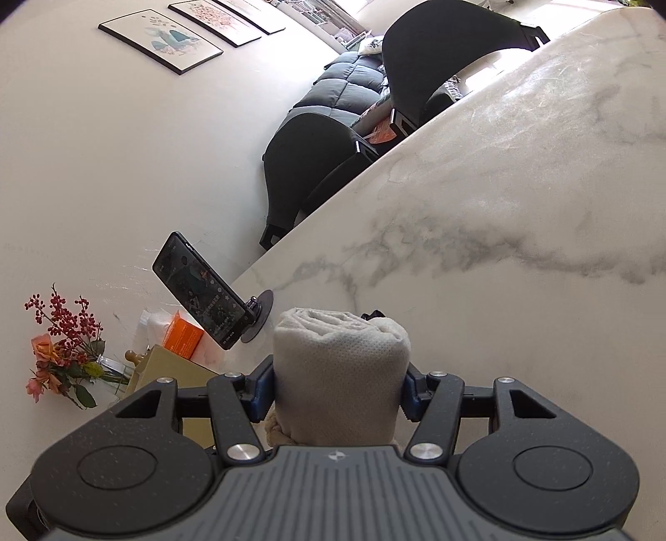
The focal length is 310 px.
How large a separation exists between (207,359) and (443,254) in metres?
0.487

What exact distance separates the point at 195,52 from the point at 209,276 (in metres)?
1.722

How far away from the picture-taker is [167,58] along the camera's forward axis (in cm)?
110.3

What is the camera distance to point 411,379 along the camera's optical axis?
104mm

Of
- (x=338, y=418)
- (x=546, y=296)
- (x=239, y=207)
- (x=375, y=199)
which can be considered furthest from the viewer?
(x=239, y=207)

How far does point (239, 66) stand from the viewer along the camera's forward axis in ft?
5.048

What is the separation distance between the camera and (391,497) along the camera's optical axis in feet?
0.146

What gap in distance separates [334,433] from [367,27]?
198.95 inches

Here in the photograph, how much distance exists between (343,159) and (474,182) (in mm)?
913

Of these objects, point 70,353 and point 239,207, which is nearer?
point 70,353

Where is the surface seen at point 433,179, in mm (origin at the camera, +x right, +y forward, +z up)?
(94, 278, 105)

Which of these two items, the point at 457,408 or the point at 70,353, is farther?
the point at 70,353

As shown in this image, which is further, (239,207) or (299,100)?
(299,100)

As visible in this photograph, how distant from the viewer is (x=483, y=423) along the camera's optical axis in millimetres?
125

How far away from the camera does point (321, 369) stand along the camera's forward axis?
104 mm

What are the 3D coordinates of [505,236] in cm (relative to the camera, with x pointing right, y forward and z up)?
(11.1, 18.0, 3.3)

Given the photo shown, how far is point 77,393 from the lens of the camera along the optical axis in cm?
47.4

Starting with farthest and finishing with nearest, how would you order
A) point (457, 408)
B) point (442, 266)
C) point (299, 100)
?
point (299, 100)
point (442, 266)
point (457, 408)

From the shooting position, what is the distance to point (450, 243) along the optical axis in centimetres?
21.9

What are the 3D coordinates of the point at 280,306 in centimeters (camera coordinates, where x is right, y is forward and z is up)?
(-7.1, 40.1, -2.5)

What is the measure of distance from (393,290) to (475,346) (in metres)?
0.094

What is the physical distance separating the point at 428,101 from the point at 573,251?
949 millimetres

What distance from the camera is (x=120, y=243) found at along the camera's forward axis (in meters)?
0.774
